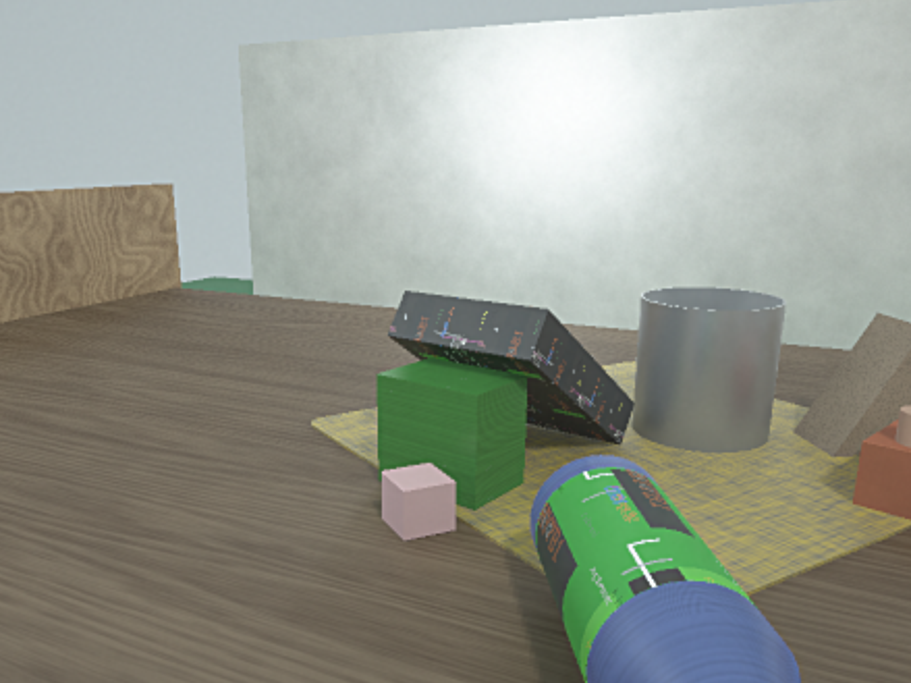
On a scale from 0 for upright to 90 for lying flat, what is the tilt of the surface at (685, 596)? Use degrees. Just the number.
83
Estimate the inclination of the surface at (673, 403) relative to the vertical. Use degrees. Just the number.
0
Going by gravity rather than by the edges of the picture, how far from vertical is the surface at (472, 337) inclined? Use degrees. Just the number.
33
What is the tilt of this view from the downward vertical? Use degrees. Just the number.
77
